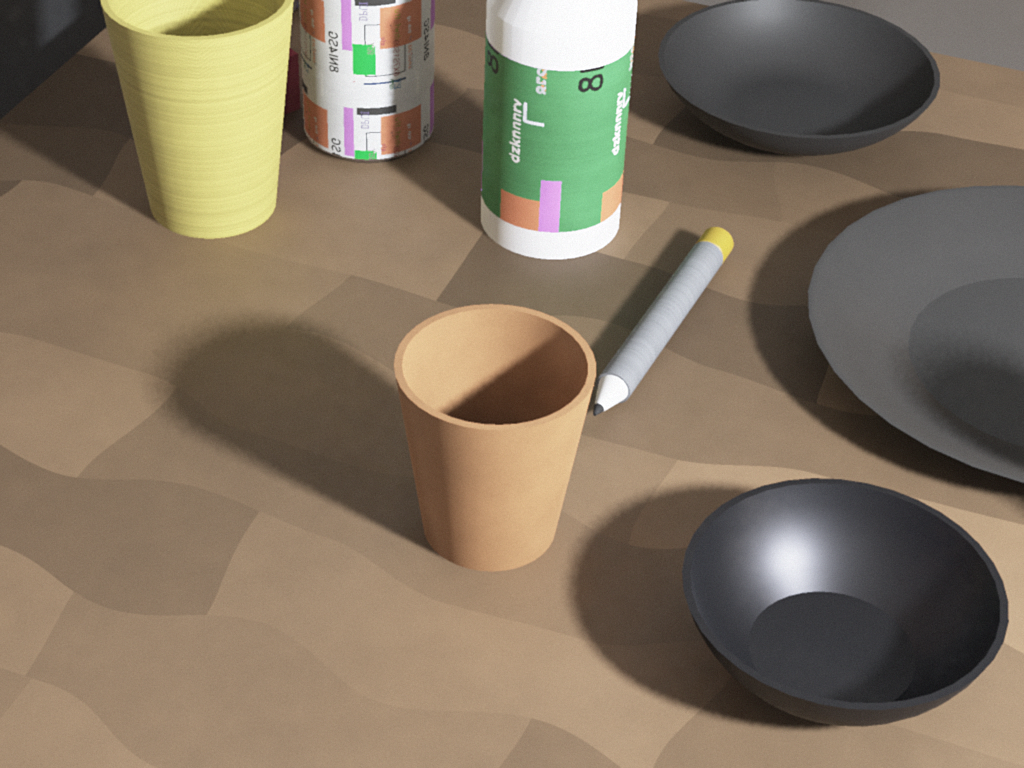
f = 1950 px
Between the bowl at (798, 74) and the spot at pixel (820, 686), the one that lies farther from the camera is the bowl at (798, 74).
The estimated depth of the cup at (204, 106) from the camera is 866 millimetres.
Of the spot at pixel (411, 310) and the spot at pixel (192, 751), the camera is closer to the spot at pixel (192, 751).
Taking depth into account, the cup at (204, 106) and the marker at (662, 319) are 224 millimetres apart.
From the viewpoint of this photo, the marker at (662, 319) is 859 millimetres away.
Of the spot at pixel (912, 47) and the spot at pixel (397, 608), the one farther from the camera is the spot at pixel (912, 47).
